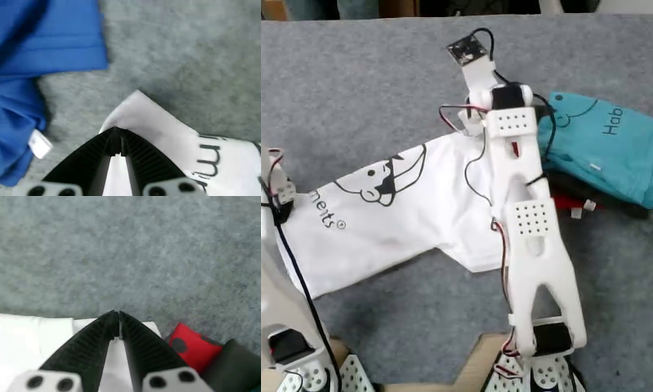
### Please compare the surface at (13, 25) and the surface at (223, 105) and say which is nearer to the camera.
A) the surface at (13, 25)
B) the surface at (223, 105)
A

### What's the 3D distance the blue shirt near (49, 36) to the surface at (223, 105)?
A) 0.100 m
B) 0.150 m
A

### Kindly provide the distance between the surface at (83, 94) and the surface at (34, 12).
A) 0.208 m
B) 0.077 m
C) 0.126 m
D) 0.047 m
D

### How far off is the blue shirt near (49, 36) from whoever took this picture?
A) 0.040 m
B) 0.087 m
B

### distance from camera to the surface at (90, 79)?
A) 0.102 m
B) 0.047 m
A

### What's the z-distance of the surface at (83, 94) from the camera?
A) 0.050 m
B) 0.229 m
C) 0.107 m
C

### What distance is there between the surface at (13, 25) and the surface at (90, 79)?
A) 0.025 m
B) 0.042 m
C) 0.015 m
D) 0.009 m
B

